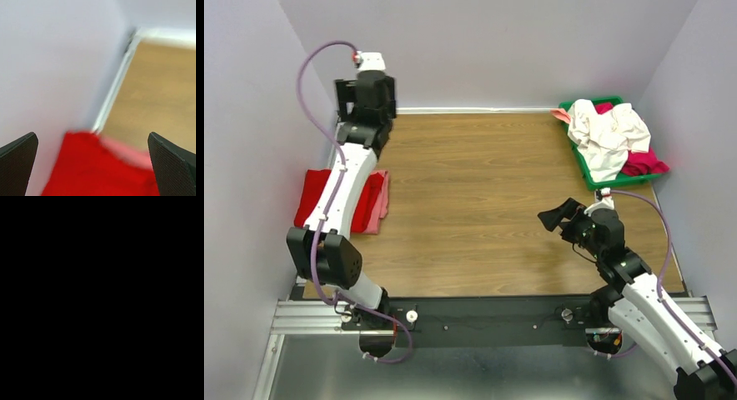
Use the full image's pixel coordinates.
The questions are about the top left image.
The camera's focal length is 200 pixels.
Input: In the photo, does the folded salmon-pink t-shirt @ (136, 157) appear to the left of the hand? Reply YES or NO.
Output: NO
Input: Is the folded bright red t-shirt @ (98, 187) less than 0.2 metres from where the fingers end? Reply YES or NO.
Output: NO
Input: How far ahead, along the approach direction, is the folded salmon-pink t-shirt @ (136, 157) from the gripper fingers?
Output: ~104 millimetres
